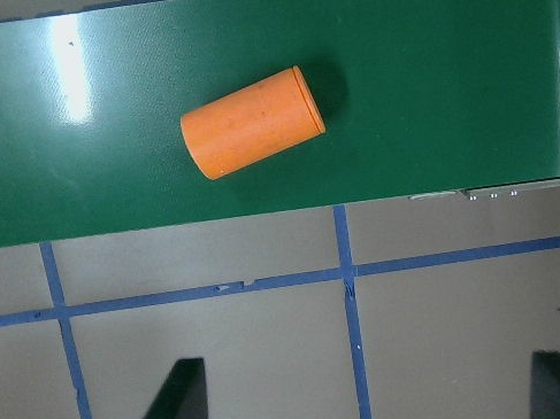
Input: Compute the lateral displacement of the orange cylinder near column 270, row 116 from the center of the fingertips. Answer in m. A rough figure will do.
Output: 0.05 m left
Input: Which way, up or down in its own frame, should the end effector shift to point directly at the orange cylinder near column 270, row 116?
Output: up
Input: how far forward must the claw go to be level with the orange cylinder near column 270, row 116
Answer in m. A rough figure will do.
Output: about 0.18 m
